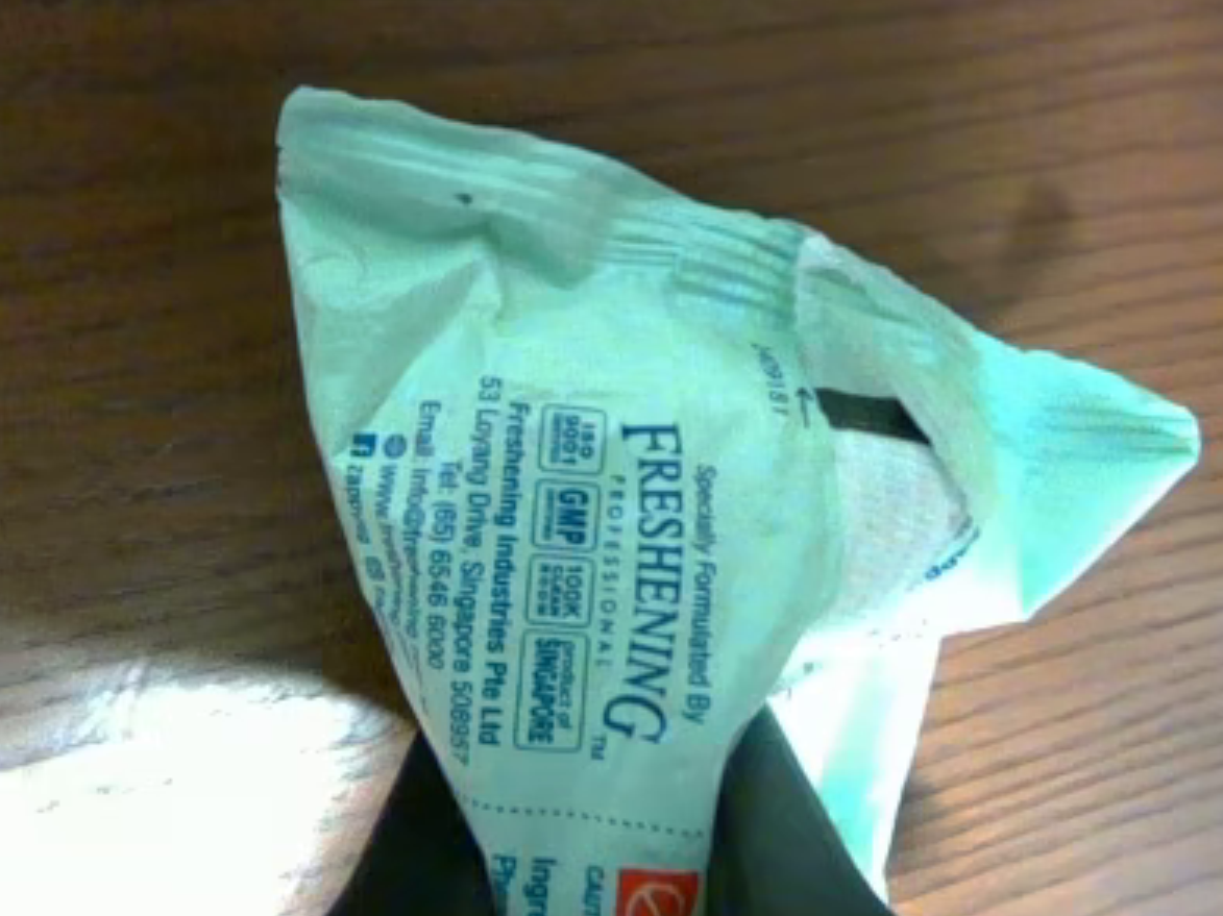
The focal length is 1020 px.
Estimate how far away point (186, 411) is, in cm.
8.4
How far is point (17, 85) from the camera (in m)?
0.072
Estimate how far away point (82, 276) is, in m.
0.078
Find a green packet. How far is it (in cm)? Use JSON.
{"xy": [708, 479], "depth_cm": 7.6}
